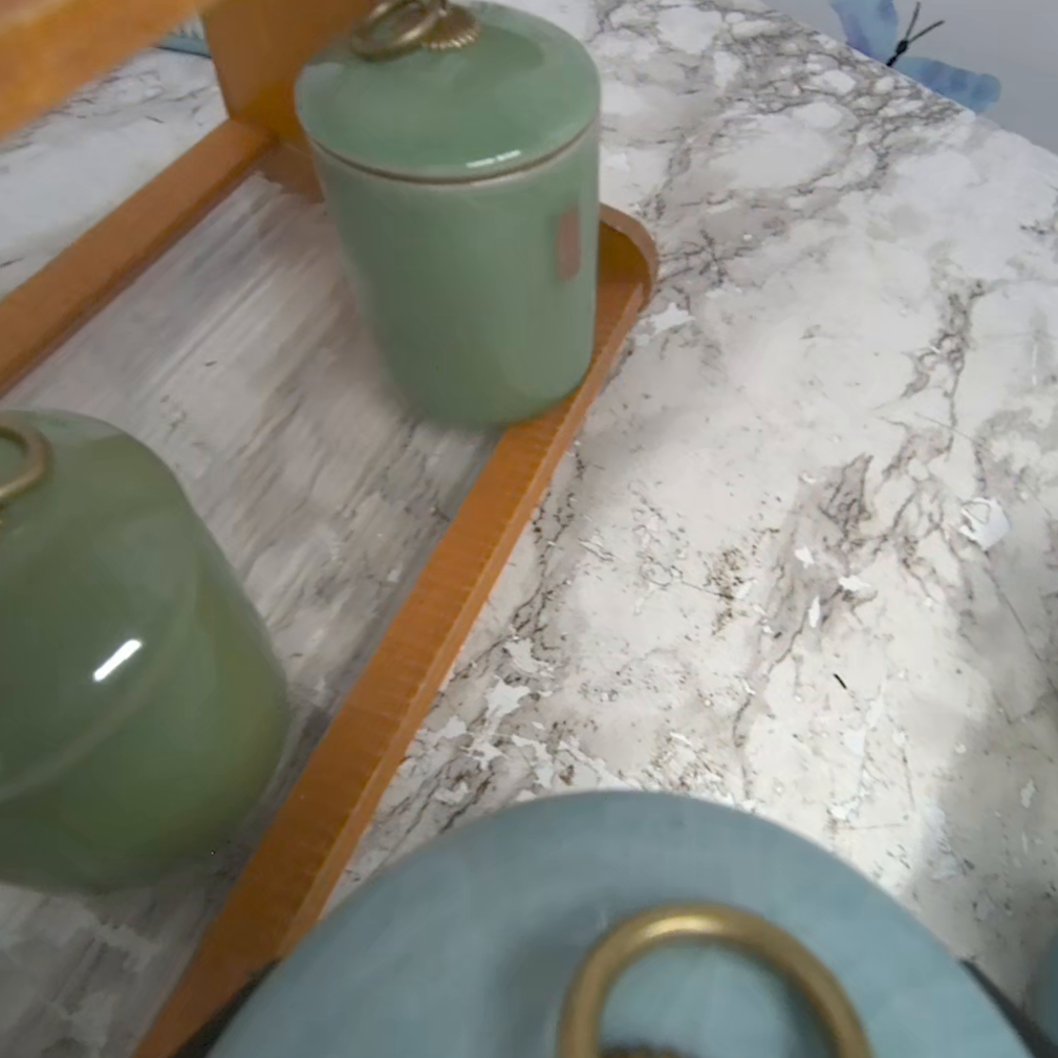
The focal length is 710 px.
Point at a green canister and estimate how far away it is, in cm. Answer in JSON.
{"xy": [445, 106], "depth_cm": 16.6}
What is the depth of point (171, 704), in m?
0.13
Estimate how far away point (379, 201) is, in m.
0.17
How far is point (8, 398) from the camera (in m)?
0.23
